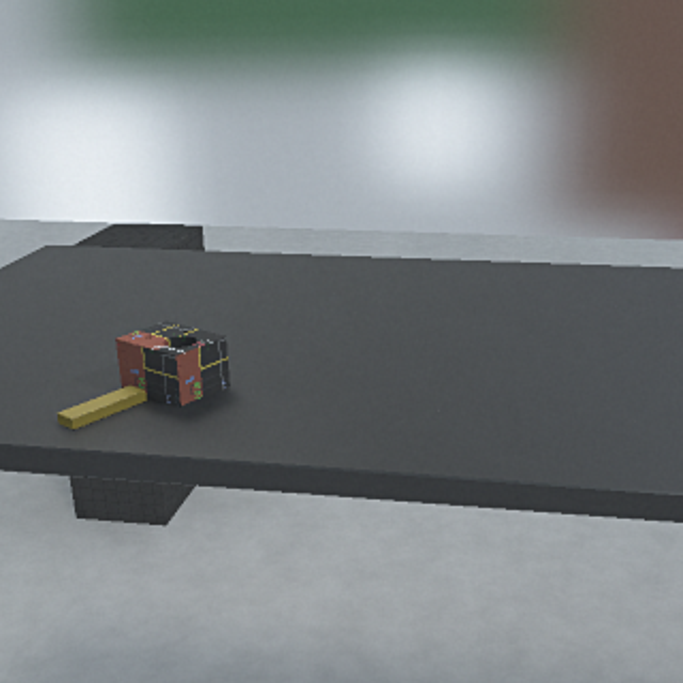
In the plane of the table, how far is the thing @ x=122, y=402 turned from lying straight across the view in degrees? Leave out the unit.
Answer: 50
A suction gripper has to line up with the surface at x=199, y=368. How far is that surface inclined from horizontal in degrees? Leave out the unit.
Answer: 90
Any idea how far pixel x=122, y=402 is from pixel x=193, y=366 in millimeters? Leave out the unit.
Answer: 81
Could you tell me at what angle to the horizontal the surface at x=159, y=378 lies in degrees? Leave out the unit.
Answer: 90
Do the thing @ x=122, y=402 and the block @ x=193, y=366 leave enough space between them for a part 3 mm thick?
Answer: yes
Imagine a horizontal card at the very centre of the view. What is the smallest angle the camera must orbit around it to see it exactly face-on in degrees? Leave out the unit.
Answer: 71
